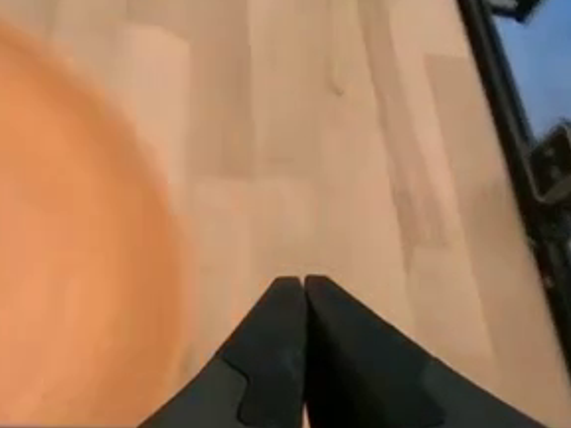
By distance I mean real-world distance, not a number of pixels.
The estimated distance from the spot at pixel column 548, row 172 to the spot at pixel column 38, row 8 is 39 cm.
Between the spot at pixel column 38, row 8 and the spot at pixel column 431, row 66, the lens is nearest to the spot at pixel column 38, row 8.
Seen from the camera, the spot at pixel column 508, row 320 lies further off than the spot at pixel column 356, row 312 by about 32 cm.
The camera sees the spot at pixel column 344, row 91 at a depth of 49 cm.
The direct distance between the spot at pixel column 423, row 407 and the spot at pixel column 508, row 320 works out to 38 cm.
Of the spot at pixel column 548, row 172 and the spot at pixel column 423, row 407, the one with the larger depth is the spot at pixel column 548, row 172.
